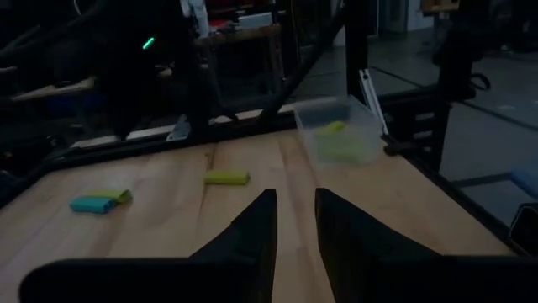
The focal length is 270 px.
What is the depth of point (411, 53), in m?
4.34
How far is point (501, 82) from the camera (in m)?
3.16
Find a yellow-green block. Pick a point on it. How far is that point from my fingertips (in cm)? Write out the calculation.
Where the fingertips would meet: pixel (296, 201), depth ≈ 11.0 cm
Yellow-green block: pixel (230, 178), depth ≈ 45.1 cm
Forward = object depth - fingertip depth = 45.1 - 11.0 = 34.1 cm
Right of the fingertips ≈ -7.6 cm
Down from the fingertips ≈ 2.0 cm
Straight-line distance = sqrt(forward^2 + right^2 + down^2) = sqrt(34.1^2 + (-7.6)^2 + 2.0^2) = 35.0 cm
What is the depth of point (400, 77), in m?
3.37
